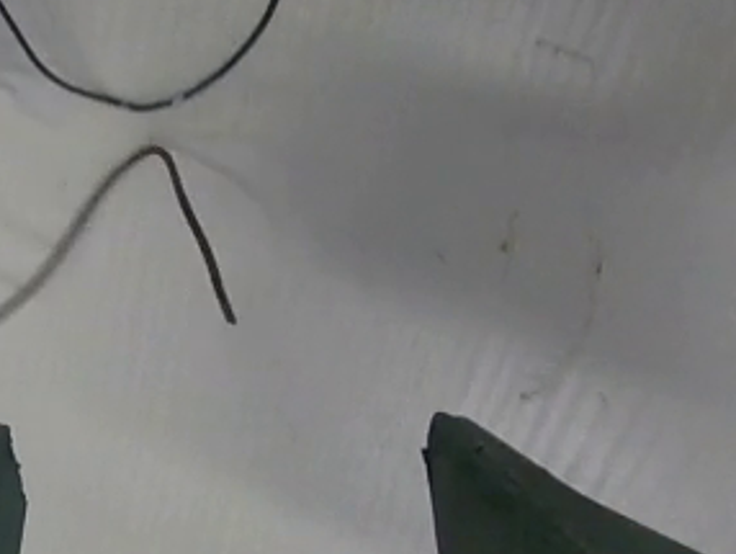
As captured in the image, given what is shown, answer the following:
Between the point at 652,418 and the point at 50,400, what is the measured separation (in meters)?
0.135

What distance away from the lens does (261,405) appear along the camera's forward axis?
218mm

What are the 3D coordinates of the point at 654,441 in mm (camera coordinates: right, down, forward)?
(53, 31, 195)

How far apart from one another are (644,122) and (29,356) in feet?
0.476

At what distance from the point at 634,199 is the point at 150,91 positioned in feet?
0.324

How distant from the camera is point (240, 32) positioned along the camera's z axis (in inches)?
7.94

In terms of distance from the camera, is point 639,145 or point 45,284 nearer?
point 639,145

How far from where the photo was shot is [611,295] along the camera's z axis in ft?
0.631

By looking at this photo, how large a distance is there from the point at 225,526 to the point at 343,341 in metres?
0.055

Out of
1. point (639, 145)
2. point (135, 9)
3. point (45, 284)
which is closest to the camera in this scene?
point (639, 145)

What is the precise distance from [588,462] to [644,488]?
1.1 cm

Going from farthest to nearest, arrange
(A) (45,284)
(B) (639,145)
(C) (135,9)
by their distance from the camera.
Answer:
(A) (45,284) > (C) (135,9) > (B) (639,145)

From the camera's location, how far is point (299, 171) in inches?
8.04

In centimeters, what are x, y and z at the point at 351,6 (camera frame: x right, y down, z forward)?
(-0.4, -5.1, 19.4)

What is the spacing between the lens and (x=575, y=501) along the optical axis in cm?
11.2

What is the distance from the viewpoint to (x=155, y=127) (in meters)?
0.211

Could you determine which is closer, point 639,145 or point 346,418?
point 639,145

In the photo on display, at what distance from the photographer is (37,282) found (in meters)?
0.228

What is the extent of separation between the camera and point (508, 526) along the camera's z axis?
0.111 meters

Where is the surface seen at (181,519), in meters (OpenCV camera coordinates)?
(-0.044, 0.057, 0.230)

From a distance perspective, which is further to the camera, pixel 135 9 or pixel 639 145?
pixel 135 9

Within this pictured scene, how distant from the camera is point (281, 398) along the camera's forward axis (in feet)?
0.709

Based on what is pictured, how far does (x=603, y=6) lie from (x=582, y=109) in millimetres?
18
